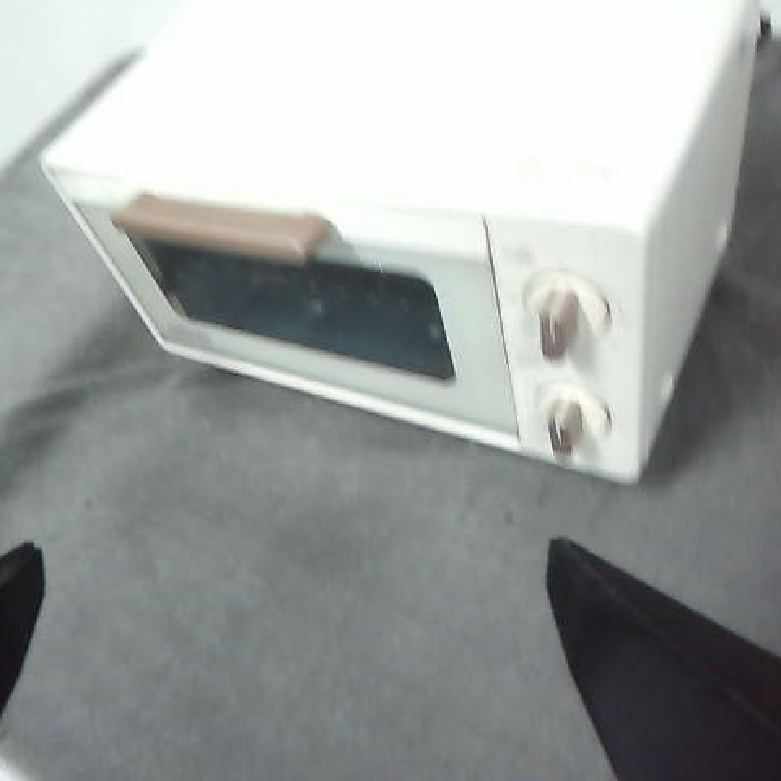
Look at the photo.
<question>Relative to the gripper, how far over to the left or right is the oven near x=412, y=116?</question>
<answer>right by 0.058 meters</answer>
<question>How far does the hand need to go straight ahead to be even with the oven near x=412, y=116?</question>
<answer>approximately 0.285 meters</answer>
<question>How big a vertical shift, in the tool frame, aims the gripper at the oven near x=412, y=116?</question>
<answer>up by 0.066 meters</answer>
